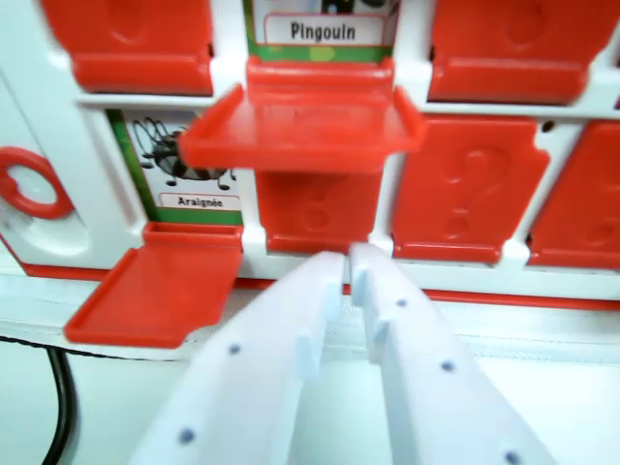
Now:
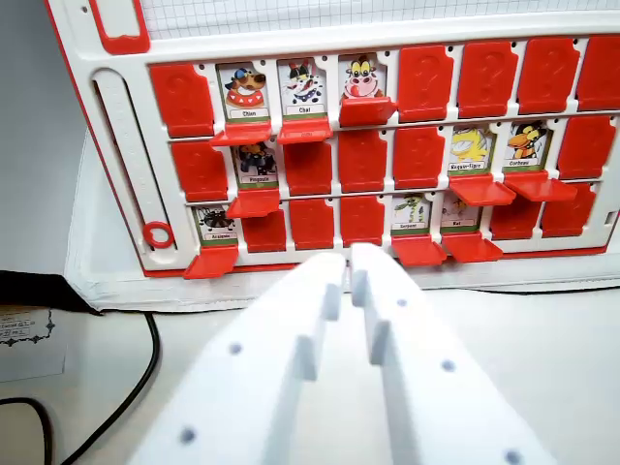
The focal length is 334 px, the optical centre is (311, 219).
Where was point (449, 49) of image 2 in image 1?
out of view
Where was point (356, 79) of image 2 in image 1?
out of view
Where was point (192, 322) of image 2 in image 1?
[139, 370]
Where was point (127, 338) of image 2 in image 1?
[14, 384]
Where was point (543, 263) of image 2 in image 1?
out of view
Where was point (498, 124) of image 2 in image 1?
out of view
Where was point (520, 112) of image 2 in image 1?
out of view
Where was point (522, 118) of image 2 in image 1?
out of view
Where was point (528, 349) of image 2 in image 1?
out of view
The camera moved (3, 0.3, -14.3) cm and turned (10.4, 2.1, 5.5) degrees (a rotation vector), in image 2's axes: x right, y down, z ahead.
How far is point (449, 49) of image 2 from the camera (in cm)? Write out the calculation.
Same point in image 1: out of view, so can't triangulate
Estimated depth ≈ 17.1 cm
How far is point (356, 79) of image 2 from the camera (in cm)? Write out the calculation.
Same point in image 1: out of view, so can't triangulate
Estimated depth ≈ 18.0 cm
